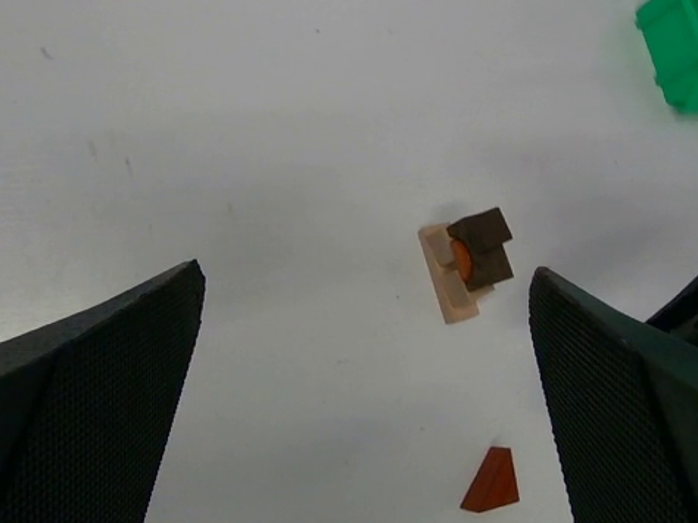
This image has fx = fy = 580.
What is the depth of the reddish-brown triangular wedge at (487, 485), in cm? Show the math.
Real span ≈ 4.0 cm
Endpoints: (484, 458), (491, 509)
Span in pixels = √((491 - 484)² + (509 - 458)²) = 51 px
Distance = focal length × real span / span in pixels = 580 × 4.0 / 51 = 45.5 cm
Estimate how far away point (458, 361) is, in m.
0.519
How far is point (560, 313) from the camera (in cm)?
12.1
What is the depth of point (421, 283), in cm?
52.8
